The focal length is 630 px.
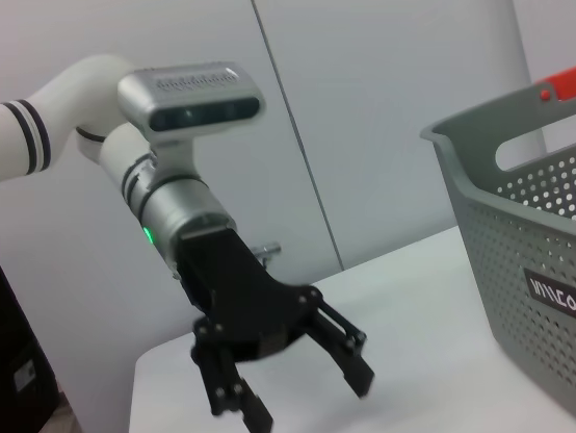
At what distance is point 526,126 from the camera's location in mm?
522

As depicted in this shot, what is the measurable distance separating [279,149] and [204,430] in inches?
13.65

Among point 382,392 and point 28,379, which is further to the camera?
point 28,379

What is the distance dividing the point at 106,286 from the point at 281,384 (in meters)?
0.289

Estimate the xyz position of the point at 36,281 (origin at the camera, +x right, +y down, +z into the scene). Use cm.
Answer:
(-29.5, 7.7, 74.5)

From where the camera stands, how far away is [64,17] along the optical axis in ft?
2.242

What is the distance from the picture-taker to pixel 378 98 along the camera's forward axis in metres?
0.768

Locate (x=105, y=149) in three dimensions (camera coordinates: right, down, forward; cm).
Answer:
(-15.1, -5.5, 52.4)

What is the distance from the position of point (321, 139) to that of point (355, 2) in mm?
161

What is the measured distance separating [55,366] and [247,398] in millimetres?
469

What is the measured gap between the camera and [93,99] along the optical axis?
515 mm

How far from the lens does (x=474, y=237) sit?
1.491 feet

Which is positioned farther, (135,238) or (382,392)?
(135,238)

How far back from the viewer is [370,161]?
784mm

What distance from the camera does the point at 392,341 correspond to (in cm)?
57.9

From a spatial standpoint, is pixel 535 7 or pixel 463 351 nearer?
pixel 463 351

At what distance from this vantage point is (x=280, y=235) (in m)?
0.783

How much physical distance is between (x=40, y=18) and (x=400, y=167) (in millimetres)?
446

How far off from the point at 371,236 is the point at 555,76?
33.8cm

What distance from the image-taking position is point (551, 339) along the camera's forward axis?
39.4cm

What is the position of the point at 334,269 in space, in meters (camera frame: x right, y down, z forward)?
(0.059, 0.067, 0.804)

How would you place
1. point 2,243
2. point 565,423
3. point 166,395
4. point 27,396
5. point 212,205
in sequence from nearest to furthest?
1. point 565,423
2. point 212,205
3. point 166,395
4. point 2,243
5. point 27,396

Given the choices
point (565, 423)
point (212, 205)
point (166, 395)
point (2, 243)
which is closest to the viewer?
point (565, 423)
